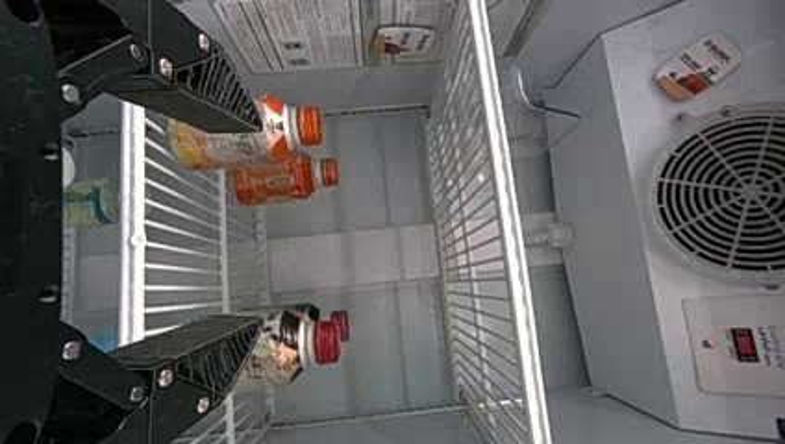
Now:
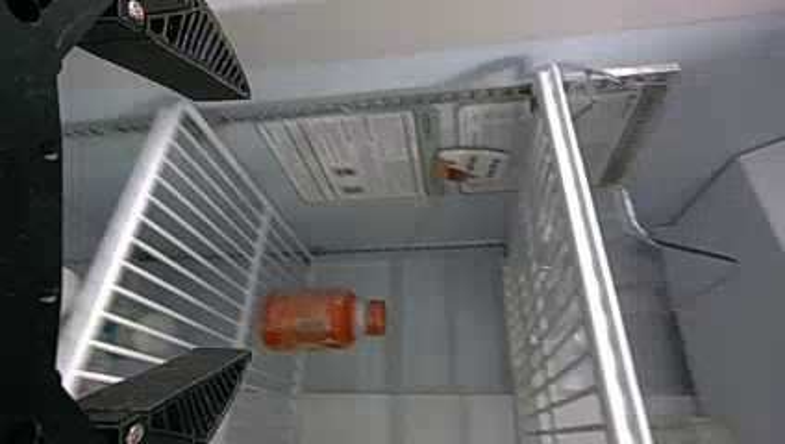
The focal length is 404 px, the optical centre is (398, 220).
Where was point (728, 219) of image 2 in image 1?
[590, 83]
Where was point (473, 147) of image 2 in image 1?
[406, 24]
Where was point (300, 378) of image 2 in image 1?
[265, 228]
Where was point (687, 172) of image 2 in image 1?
[567, 46]
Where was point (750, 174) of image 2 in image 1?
[607, 49]
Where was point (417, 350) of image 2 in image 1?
[358, 198]
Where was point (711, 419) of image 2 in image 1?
[562, 224]
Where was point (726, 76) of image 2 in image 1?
out of view
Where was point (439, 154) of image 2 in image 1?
[378, 30]
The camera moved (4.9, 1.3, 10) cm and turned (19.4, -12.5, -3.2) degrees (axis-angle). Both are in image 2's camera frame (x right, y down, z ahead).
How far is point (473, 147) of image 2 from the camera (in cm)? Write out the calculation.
Same point in image 1: (406, 24)
Lens distortion: small
With the camera's turn undone = (406, 24) rotated by (-19.4, 12.5, 3.2) degrees = (498, 174)
Disparity in y = 174 - 147 = 27 px
Pixels from centre = 174 - 220 = -46 px
Depth = (focal length × move down - pixels from centre × move ahead) / disparity = (404 × 1.3 - (-46) × 10) / 27 = (525.2 - (-460)) / 27 = 985.2 / 27 = 36.5 cm
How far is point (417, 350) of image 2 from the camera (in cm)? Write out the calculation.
Same point in image 1: (358, 198)
Lens distortion: small
With the camera's turn undone = (358, 198) rotated by (-19.4, 12.5, 3.2) degrees = (445, 339)
Disparity in x = 445 - 417 = 28 px
Pixels from centre = 445 - 398 = 47 px
Depth = (focal length × move right - pixels from centre × move ahead) / disparity = (404 × 4.9 - 47 × 10) / 28 = (1979.6 - 470) / 28 = 1509.6 / 28 = 53.9 cm
